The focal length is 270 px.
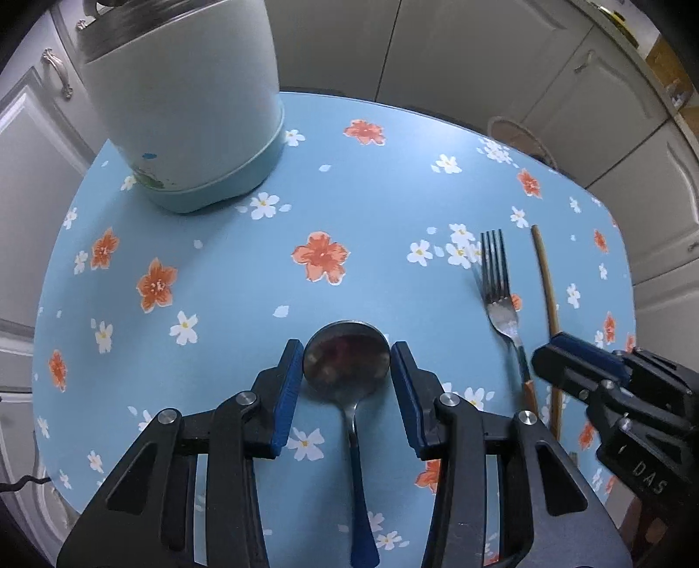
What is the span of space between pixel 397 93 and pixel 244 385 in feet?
2.706

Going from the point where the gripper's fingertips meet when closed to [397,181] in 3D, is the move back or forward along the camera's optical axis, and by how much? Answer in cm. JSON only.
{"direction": "forward", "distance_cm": 3.2}

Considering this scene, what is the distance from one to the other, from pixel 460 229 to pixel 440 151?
0.067 m

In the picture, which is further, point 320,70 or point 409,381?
point 320,70

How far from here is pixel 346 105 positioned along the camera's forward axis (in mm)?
180

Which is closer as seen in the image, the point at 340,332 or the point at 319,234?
the point at 340,332

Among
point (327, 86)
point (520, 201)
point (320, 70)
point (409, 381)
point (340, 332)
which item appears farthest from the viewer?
point (327, 86)

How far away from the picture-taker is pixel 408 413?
3.30 inches

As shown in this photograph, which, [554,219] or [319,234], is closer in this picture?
[319,234]

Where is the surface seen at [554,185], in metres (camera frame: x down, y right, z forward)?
(-0.098, 0.203, 0.191)

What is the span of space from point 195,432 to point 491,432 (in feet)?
0.297

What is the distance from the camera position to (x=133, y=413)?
0.108 metres

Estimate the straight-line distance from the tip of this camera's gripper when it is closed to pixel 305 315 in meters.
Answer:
0.029

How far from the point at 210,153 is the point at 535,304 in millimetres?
216

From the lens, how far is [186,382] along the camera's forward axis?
0.388ft

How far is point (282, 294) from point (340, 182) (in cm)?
7.7

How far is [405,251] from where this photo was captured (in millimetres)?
150

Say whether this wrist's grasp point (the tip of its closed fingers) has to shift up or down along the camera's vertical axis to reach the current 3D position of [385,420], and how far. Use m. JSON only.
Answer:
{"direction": "down", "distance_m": 0.034}

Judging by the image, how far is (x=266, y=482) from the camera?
0.359 feet

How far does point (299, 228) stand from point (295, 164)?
0.157 feet

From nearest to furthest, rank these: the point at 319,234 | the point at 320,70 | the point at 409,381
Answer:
the point at 409,381
the point at 319,234
the point at 320,70

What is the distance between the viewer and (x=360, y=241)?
0.488 ft

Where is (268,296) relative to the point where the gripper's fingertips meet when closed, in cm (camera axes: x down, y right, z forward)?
(-2.9, -4.0, 0.5)

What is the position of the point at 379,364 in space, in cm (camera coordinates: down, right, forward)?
(3.5, 1.5, 11.8)

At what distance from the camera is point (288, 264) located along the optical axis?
0.463 feet

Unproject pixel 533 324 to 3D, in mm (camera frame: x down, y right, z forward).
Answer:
(26, 126, 149)

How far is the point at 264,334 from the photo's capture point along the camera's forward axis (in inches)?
5.12
